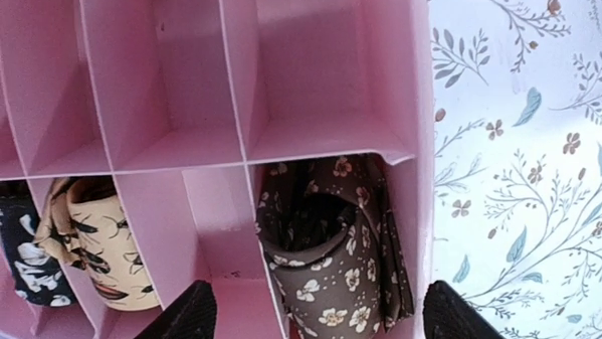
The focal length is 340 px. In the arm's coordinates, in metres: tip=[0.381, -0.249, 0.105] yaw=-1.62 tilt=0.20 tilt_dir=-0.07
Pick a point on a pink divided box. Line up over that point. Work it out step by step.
Pink divided box: pixel (197, 37)
Going straight down, the gripper lands at: (319, 259)
Gap right in the picture ≈ -0.067 m
Gap up in the picture ≈ 0.077 m
Picture right, in the arm's axes = (cos(yaw), sin(yaw)) = (cos(-1.62), sin(-1.62)) = (-0.049, -0.999)
Picture up, in the arm's axes = (-sin(yaw), cos(yaw)) = (0.999, -0.049)
Move = gap right · picture right + gap up · picture up = -0.067 · (-0.049, -0.999) + 0.077 · (0.999, -0.049) = (0.080, 0.063) m
Target = tip + move = (0.381, -0.249) + (0.080, 0.063) = (0.461, -0.186) m
Length of the move = √(0.080² + 0.063²) = 0.102 m
Lined up already (within 0.02 m)? 0.102 ≥ 0.02, so no
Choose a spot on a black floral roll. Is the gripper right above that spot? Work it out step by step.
Black floral roll: pixel (41, 282)
Going straight down, the gripper lands at: (319, 259)
Gap right in the picture ≈ -0.156 m
Gap up in the picture ≈ -0.045 m
Picture right, in the arm's axes = (cos(yaw), sin(yaw)) = (cos(-1.62), sin(-1.62)) = (-0.049, -0.999)
Picture up, in the arm's axes = (-sin(yaw), cos(yaw)) = (0.999, -0.049)
Move = gap right · picture right + gap up · picture up = -0.156 · (-0.049, -0.999) + (-0.045) · (0.999, -0.049) = (-0.037, 0.158) m
Target = tip + move = (0.381, -0.249) + (-0.037, 0.158) = (0.344, -0.091) m
Length of the move = √((-0.037)² + 0.158²) = 0.162 m
Lined up (within 0.02 m)? 0.162 ≥ 0.02, so no
